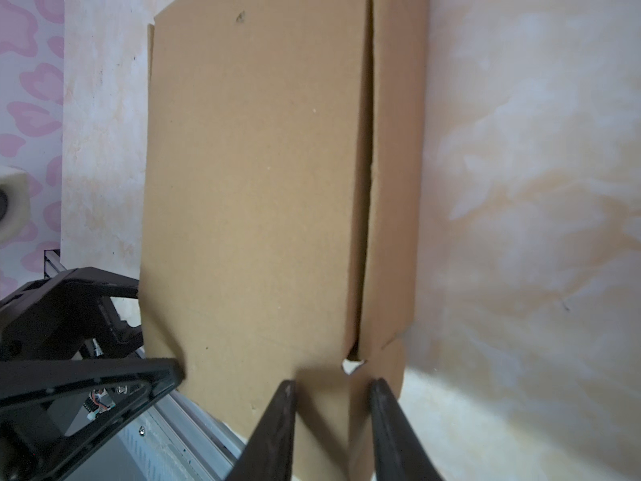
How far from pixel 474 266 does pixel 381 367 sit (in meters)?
0.06

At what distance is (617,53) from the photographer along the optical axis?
87 millimetres

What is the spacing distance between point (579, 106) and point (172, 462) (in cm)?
38.8

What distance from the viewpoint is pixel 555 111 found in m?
0.10

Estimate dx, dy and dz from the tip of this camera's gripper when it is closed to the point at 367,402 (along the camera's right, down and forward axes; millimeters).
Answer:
(14, 3, 0)

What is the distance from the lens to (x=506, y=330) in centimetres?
10.8

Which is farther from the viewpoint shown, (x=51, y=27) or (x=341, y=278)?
(x=51, y=27)

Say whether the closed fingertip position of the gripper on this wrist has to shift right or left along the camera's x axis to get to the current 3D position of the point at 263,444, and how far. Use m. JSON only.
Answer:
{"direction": "left", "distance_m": 0.017}

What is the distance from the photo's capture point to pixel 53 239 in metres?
0.56

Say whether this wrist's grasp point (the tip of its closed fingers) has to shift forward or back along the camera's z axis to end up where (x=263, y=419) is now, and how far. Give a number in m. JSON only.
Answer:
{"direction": "back", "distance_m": 0.019}

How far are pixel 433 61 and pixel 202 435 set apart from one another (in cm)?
31.4

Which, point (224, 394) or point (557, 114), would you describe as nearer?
point (557, 114)

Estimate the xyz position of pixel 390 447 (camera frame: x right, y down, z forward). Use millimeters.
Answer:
(17, 48, 65)

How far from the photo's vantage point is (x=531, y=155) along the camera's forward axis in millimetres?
102

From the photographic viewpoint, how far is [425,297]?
5.01 inches

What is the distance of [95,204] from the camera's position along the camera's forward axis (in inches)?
15.20

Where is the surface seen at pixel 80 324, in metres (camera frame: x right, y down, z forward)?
(-0.163, 0.054, 0.191)

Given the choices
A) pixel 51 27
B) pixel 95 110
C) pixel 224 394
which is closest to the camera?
pixel 224 394

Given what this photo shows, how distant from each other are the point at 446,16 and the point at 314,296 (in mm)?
128

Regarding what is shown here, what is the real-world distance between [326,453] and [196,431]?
0.713 ft

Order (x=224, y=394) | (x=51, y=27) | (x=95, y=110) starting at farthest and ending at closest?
(x=51, y=27)
(x=95, y=110)
(x=224, y=394)

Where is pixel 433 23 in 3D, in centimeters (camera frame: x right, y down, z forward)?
(5.2, -9.3, 12.1)

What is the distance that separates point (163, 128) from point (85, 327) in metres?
0.14

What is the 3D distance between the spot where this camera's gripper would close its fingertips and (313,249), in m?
0.05

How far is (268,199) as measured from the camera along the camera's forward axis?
11.2 cm

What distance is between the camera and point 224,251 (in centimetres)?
12.6

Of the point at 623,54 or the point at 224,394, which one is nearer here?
the point at 623,54
